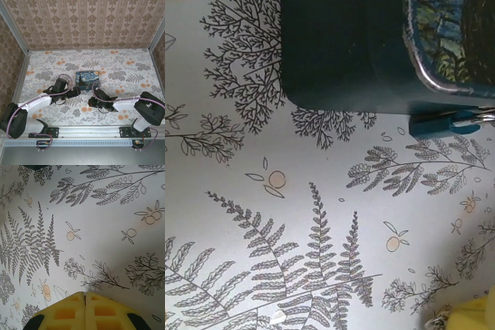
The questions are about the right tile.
Question: For the next grasp on the padlock located at (444, 122), shift left or shift right? Reply in plain English.
Answer: right

Question: How far does the Starry Night box located at (490, 23) lie from the point of view of this shot? Give it in inches. Reply in plain English.
Answer: Roughly 3.8 inches from the viewpoint.

Question: Calculate the end-effector-frame translation, excluding approach, that aligns the gripper with the Starry Night box located at (490, 23). Give it in inches. Reply in plain English.
Answer: You'd go 1.7 inches right and 2.6 inches up.

